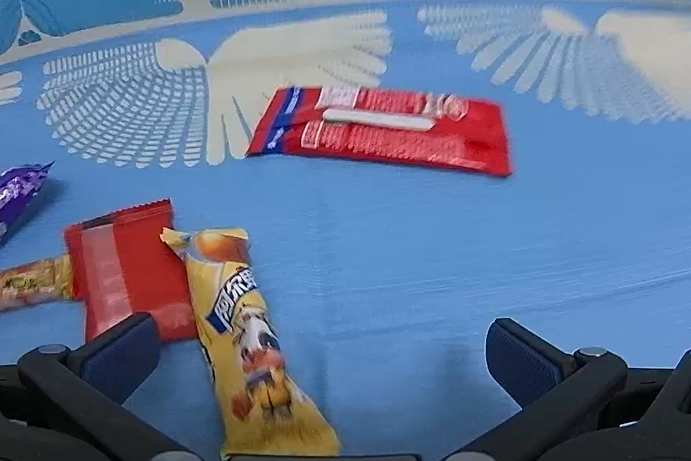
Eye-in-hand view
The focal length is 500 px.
- From where the camera sits, is the yellow bar farther or closer than the flat red packet?
= closer
- Toward the cloth at column 597, row 256: must the yellow bar shift left or right in the frame?
= right
- To get to the cloth at column 597, row 256, what vertical direction in the photo does the flat red packet need to move in?
= down
- If the robot picked up the yellow bar, would it need to carry it left or right to reach the flat red packet?
= right
- If someone slid the cloth at column 597, row 256 over to the yellow bar, would it travel up or down in the frame?
= down
